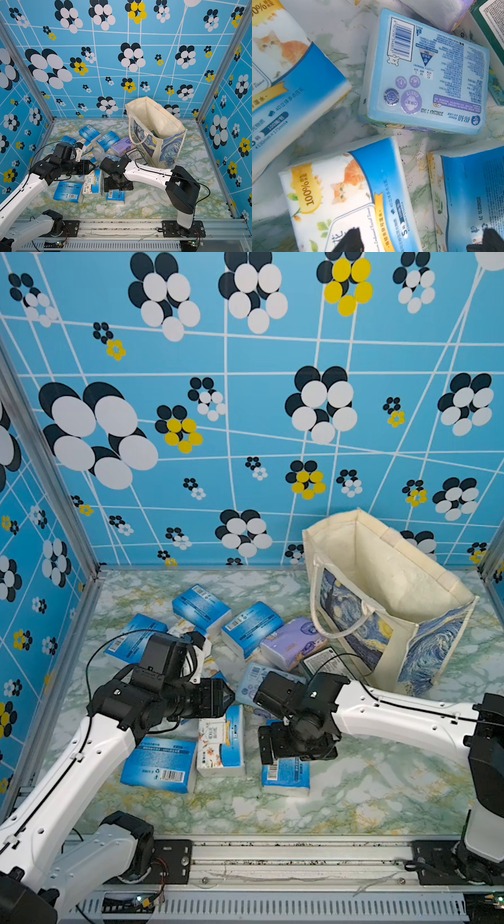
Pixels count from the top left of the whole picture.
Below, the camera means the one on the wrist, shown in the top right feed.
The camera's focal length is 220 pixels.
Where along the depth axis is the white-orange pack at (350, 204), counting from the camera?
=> Estimated at 18.4 centimetres.
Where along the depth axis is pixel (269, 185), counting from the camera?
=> Estimated at 23.2 centimetres.
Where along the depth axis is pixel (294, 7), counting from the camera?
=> Estimated at 24.3 centimetres.
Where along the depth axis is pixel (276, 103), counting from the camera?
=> Estimated at 16.9 centimetres.
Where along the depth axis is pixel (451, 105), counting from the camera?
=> Estimated at 22.6 centimetres.
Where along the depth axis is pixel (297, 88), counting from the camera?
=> Estimated at 17.4 centimetres.
